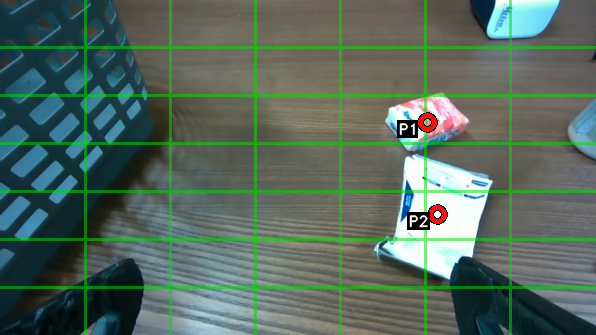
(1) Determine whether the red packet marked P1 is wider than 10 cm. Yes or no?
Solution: No
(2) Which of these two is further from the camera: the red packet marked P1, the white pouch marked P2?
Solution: The red packet
